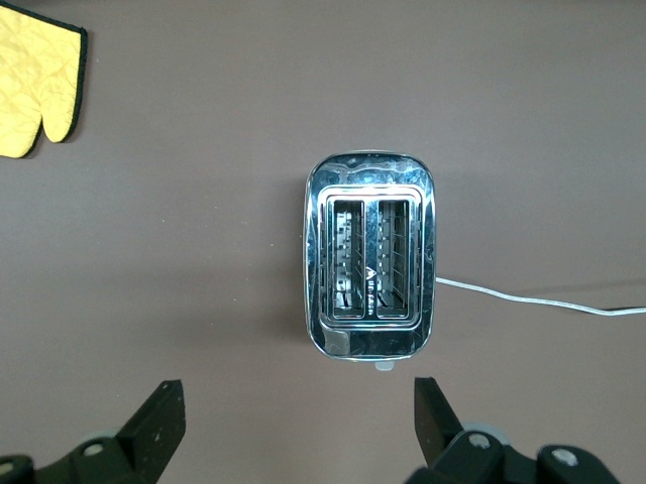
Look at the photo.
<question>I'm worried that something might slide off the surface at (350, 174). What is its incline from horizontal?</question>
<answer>5 degrees</answer>
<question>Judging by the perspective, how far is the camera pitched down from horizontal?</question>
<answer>86 degrees</answer>
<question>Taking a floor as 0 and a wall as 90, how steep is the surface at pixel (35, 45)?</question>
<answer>2 degrees</answer>
